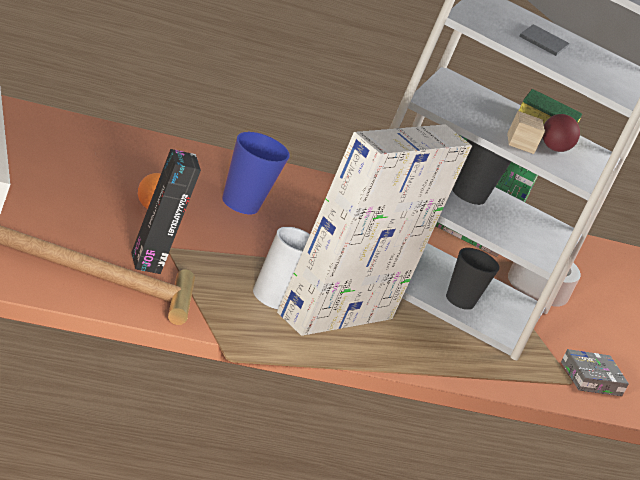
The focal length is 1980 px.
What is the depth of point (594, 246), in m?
3.460
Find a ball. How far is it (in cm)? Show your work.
Location: (561, 133)
Edge pixels: (561, 114), (561, 151)
Size in the image = 151 - 114 = 37 px
True size ≈ 5.5 cm
Distance from the camera = focal length · true size / size in the image = 1980 · 5.5 / 37 = 294.3 cm
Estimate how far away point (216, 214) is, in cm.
305.8
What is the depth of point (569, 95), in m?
6.612
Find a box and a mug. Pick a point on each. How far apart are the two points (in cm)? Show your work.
Box: at (373, 227), depth ≈ 279.1 cm
Mug: at (280, 265), depth ≈ 284.4 cm
Difference in the image plane ≈ 14.3 cm
Depth difference = 284.4 - 279.1 = 5.3 cm
Distance = √(difference in the image plane² + depth difference²) = √(14.3² + 5.3²) = 15.3 cm
